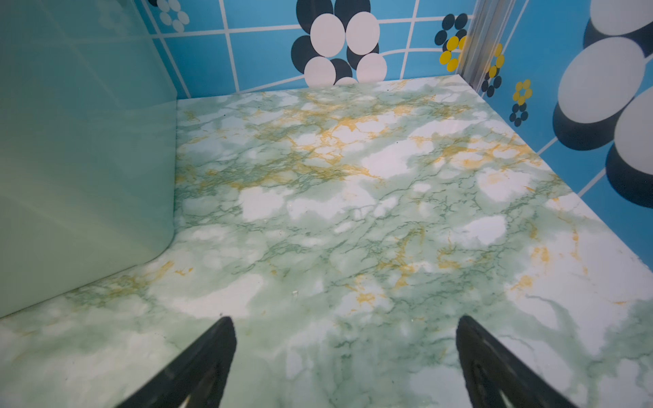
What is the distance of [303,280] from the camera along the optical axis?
0.576ft

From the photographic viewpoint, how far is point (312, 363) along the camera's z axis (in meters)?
0.143

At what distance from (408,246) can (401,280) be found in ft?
0.095

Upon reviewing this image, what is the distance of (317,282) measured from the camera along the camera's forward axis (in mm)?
175

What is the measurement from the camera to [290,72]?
0.391m

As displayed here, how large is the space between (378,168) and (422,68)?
271 mm

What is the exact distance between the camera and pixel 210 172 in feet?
0.832

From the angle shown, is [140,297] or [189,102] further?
[189,102]

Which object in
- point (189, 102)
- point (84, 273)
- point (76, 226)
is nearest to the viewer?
point (76, 226)

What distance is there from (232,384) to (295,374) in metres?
0.038

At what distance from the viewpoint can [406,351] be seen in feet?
0.480

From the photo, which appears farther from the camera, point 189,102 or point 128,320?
point 189,102

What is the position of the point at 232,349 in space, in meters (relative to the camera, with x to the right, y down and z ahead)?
(-0.044, 0.056, 0.090)

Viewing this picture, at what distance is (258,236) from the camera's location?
20.1 cm

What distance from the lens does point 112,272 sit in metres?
0.180

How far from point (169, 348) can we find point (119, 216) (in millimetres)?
91

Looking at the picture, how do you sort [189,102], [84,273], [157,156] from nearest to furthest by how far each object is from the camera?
[84,273]
[157,156]
[189,102]

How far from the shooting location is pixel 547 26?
291 millimetres

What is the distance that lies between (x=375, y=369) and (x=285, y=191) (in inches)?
6.29

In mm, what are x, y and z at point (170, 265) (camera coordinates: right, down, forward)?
(-143, 52, 186)

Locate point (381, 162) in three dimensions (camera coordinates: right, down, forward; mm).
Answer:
(42, -37, 256)

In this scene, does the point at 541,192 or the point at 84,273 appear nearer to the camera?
the point at 84,273

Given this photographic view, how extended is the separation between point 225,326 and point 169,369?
22 mm
